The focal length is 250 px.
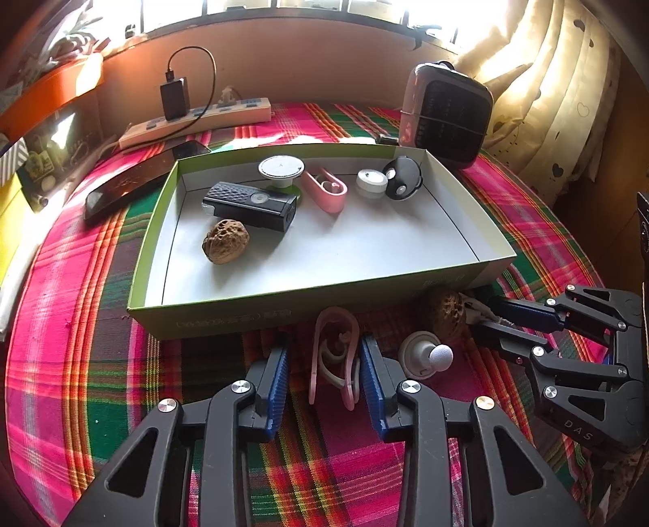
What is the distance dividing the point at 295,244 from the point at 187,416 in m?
0.127

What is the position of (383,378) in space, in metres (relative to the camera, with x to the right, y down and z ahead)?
(0.021, 0.037, 0.084)

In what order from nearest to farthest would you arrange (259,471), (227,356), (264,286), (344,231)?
(259,471)
(227,356)
(264,286)
(344,231)

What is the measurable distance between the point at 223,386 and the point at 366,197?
0.580 feet

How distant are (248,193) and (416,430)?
165 mm

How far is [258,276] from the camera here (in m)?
0.150

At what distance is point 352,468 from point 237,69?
1.924ft

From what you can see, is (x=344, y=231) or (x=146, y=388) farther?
(x=344, y=231)

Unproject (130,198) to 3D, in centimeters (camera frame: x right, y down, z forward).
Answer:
(-19.3, -7.7, 18.4)

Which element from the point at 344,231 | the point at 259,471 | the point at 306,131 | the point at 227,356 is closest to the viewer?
the point at 259,471

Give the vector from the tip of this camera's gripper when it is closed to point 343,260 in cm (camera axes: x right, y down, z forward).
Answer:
(1.3, -4.5, 3.5)

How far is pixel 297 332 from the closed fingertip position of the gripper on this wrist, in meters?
0.015

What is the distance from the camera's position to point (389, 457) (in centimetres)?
9.6

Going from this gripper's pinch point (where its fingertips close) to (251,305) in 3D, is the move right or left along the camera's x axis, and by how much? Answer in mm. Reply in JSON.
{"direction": "left", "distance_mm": 32}

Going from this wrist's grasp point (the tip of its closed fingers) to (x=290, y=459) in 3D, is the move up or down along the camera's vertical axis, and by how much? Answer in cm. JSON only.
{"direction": "down", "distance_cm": 5.1}

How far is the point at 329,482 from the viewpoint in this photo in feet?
0.287

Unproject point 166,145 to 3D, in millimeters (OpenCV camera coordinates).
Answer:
(-230, -189, 273)

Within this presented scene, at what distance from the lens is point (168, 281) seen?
0.139 meters

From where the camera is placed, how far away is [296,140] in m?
0.276

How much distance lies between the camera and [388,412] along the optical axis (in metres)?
0.071

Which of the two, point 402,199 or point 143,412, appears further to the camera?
point 402,199

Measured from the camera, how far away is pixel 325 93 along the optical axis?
16.72 inches

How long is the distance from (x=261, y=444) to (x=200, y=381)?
4.5 cm

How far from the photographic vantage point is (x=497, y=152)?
543 millimetres

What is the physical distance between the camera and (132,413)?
9.0 cm

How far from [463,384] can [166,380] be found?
0.167 metres
